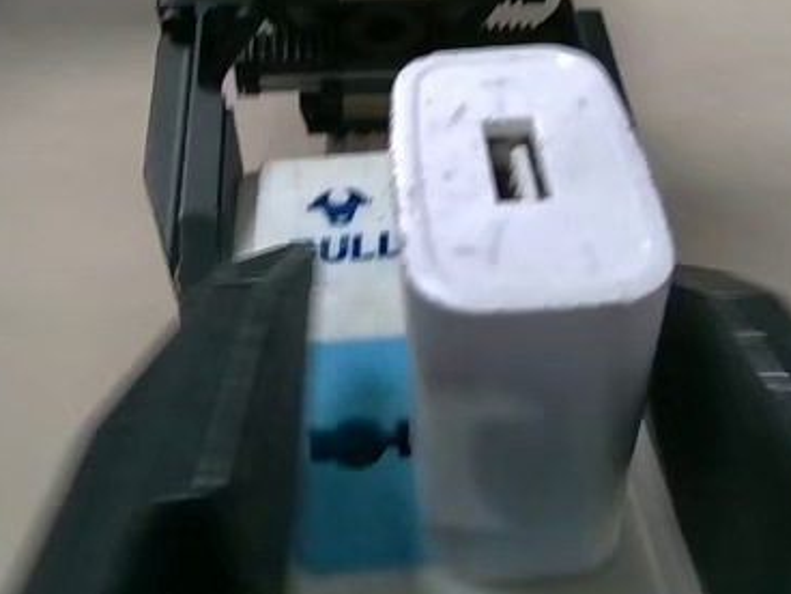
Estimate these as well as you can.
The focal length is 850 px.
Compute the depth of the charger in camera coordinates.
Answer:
2.7 inches
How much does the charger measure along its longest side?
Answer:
2.2 inches
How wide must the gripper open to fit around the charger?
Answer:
0.8 inches
